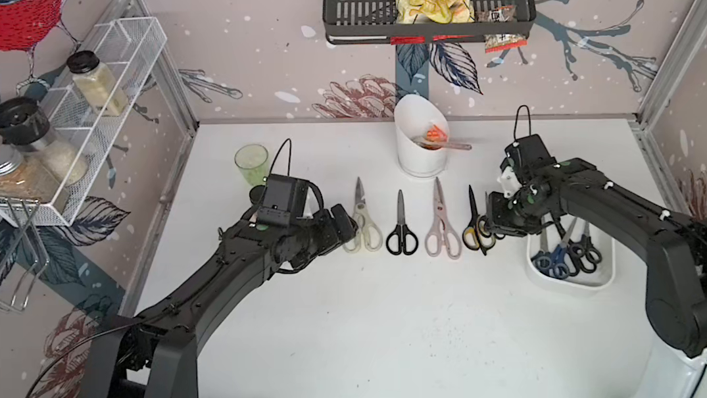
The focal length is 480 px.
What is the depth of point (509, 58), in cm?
116.4
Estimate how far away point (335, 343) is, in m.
0.873
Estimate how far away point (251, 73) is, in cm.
117.5
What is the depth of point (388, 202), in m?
1.068
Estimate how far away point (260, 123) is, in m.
1.265
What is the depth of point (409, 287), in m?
0.945
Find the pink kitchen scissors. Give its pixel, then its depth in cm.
(443, 241), 100.3 cm
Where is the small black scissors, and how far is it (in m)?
(403, 241), 1.002 m
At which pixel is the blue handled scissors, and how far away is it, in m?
(552, 263), 0.948 m
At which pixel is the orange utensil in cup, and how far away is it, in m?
(435, 139), 1.086 m
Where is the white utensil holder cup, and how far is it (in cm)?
(422, 133), 111.1 cm
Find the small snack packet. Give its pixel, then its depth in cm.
(495, 43), 91.0 cm
